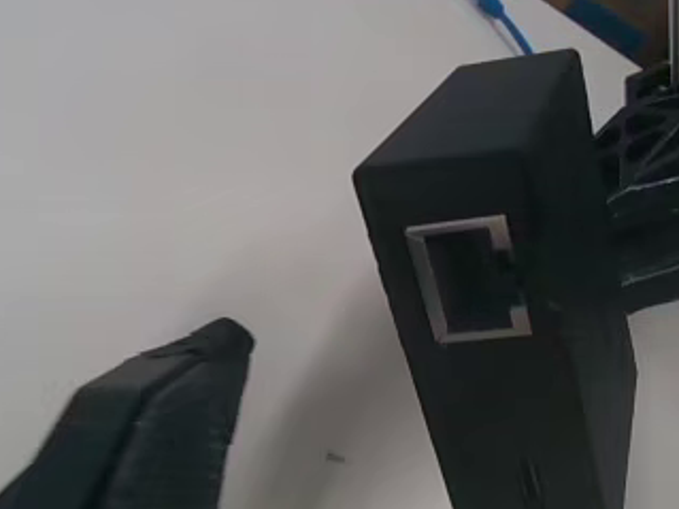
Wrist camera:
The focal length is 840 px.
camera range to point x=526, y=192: 91 millimeters.
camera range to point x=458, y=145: 96 millimeters.
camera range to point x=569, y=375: 99 millimeters.
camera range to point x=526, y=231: 92 millimeters.
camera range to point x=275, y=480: 192 millimeters.
